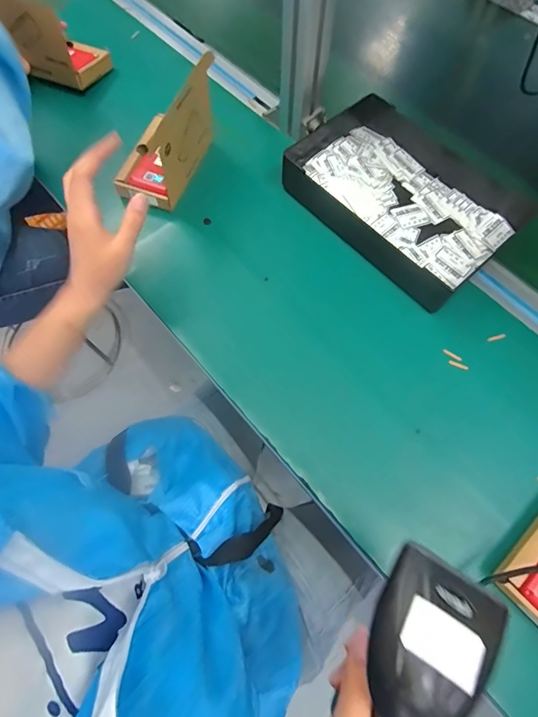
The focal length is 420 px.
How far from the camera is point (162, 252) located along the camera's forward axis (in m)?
0.524

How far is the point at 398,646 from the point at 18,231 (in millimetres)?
811

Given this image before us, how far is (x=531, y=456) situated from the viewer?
1.400ft

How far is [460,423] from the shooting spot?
1.450 ft

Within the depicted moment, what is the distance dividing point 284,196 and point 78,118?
0.364m

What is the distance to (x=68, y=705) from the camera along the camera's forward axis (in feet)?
0.675

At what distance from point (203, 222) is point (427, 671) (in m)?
0.478

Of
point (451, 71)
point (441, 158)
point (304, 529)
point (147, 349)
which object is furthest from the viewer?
point (147, 349)

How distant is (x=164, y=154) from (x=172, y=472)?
1.239 ft

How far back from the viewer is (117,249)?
0.393m

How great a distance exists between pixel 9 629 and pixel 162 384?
1101mm

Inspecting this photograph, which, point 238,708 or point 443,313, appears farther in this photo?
point 443,313

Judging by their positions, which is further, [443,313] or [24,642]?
[443,313]

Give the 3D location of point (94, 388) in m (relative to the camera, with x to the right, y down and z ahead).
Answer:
(-0.525, 0.087, 1.239)

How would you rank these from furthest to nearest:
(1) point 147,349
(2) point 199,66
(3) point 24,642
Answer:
1. (1) point 147,349
2. (2) point 199,66
3. (3) point 24,642

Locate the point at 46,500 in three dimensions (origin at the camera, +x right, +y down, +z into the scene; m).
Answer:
(-0.144, 0.090, 0.268)

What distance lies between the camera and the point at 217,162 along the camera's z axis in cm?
54.4

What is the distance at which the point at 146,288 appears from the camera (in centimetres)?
51.9

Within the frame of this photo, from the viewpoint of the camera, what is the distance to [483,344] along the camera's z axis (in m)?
0.465

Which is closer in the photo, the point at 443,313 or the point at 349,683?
the point at 349,683

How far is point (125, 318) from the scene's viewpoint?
124.2 centimetres

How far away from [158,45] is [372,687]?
0.847 meters

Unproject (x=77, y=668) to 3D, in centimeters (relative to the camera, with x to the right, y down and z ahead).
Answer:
(-9.9, 15.8, 21.9)
